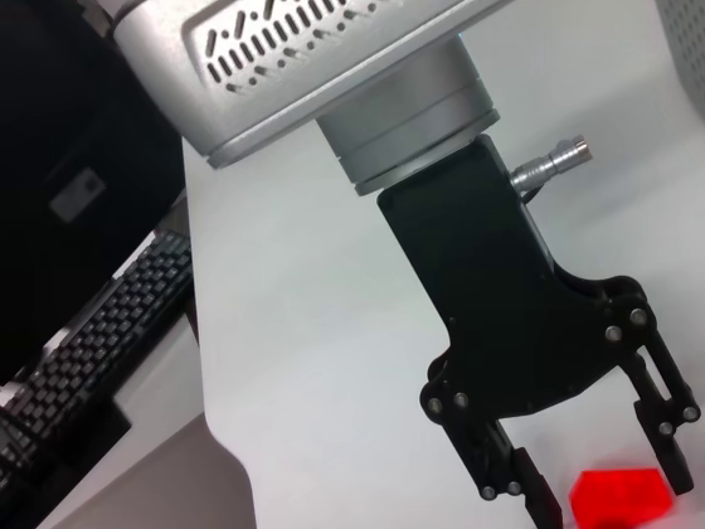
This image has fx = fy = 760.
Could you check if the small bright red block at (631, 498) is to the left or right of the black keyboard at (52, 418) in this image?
right
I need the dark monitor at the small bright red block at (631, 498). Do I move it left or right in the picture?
right
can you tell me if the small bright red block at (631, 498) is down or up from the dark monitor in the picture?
down
